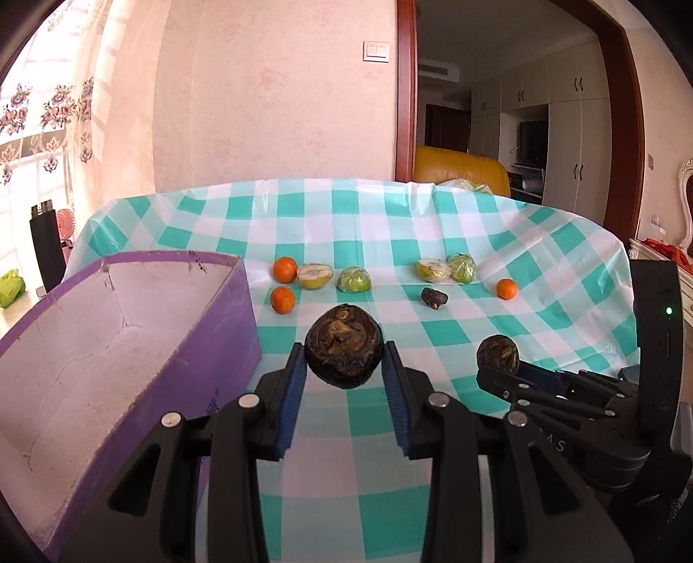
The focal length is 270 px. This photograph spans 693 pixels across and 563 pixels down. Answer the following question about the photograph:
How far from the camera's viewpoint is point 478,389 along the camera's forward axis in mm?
247

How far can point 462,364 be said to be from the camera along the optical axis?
0.28 m

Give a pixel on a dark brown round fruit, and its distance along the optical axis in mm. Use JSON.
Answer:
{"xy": [343, 340], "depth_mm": 113}

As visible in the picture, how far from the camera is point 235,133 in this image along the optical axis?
31.68 inches

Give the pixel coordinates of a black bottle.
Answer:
[48, 247]

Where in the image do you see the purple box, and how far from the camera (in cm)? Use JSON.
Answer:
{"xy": [130, 347], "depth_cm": 27.3}

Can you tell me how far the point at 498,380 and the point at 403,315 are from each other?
0.23 meters

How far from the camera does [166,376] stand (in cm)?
11.5

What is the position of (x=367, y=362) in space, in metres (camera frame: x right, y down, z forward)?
(0.009, 0.033, 0.110)

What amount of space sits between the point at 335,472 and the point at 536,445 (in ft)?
0.57

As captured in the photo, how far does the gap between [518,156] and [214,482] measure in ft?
12.32

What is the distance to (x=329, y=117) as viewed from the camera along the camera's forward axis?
2.570 ft

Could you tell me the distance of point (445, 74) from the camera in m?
3.08

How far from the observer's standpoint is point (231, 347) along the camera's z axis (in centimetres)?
21.0

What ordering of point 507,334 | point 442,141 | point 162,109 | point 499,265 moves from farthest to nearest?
point 442,141 > point 162,109 > point 499,265 > point 507,334

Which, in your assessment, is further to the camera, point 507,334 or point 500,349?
point 507,334

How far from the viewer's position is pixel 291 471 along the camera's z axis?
17.3cm

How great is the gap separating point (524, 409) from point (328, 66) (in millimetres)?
1021

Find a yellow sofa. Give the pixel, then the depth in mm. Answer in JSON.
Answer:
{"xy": [459, 167], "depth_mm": 1378}

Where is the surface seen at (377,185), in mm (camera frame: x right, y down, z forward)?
(69, -217, 548)
